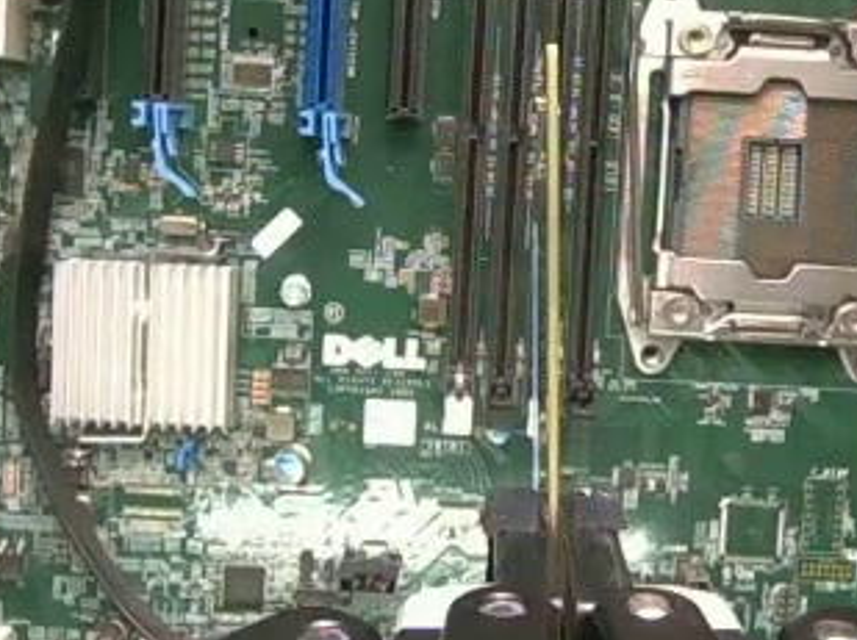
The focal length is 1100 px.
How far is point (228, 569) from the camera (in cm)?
28.2
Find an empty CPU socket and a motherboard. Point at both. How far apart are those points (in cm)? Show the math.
Empty CPU socket: pixel (766, 167), depth ≈ 28.1 cm
Motherboard: pixel (303, 320), depth ≈ 28.2 cm
Difference in the image plane ≈ 12.6 cm
Depth difference = 28.2 - 28.1 = 0.1 cm
Distance = √(difference in the image plane² + depth difference²) = √(12.6² + 0.1²) = 12.6 cm
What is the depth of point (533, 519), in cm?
14.2
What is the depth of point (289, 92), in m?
0.28
